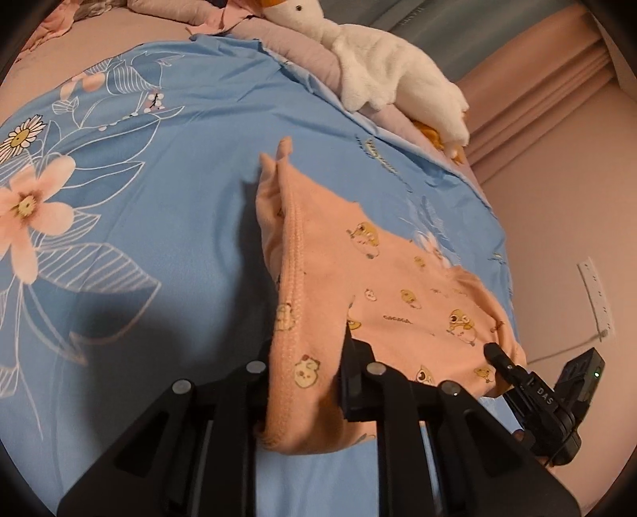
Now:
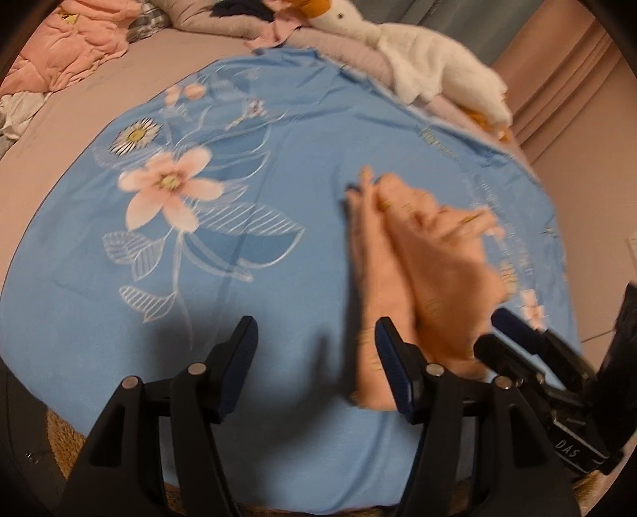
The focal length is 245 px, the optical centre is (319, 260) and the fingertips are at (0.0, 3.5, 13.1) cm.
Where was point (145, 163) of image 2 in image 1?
[10, 178]
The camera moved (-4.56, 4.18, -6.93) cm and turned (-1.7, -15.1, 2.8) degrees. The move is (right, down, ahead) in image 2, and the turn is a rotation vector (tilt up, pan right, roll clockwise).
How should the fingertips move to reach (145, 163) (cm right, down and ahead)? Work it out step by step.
Match in image 1: (10, 178)
Lens distortion: too large to triangulate
Estimated depth ≈ 18.1 cm
Right of the camera ≈ -17.1 cm
Down from the camera ≈ -9.6 cm
Offset = (right, down, depth) - fingertips = (-17.1, -9.6, 18.1) - (0.0, 3.5, 13.1) = (-17.1, -13.1, 5.0) cm
Between the fingers? no
